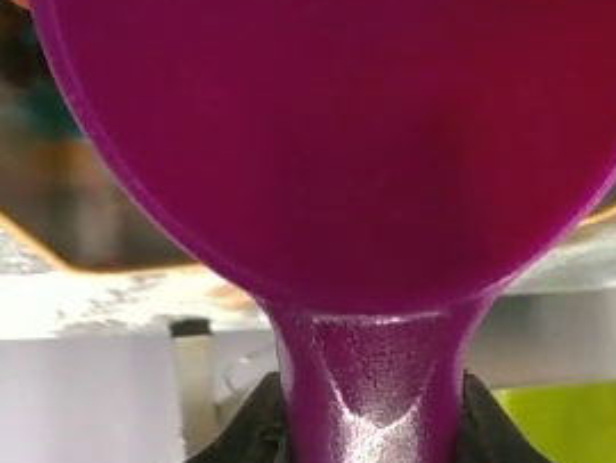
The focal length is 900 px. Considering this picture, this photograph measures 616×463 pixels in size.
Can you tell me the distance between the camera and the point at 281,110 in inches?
3.59

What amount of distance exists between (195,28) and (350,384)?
0.043 metres

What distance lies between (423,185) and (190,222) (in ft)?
0.078

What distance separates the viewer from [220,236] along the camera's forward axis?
0.295 ft

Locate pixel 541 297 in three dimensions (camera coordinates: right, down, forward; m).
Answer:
(0.076, 0.021, 0.284)

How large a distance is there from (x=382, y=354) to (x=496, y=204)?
22 millimetres

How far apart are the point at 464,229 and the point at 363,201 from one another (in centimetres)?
1.1

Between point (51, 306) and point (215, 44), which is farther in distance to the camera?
point (51, 306)

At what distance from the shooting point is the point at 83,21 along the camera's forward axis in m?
0.082

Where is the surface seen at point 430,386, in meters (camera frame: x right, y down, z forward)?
(0.014, 0.018, 0.104)

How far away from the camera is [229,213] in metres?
0.090

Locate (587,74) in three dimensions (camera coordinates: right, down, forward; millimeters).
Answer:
(27, -15, 86)

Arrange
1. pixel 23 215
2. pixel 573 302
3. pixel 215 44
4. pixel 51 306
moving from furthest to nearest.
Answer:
pixel 51 306 → pixel 573 302 → pixel 23 215 → pixel 215 44

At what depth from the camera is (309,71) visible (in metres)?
0.091

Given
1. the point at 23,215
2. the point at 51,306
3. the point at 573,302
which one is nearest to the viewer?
the point at 23,215

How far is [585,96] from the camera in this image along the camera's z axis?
0.285ft

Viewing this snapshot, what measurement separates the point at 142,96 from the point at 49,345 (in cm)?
50.0

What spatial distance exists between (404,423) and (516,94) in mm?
42

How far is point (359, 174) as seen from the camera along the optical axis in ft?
0.303

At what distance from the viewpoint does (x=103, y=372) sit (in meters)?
0.568

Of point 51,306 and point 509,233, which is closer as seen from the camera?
point 509,233

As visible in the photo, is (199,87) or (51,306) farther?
(51,306)

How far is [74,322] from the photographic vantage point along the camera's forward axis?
0.484m
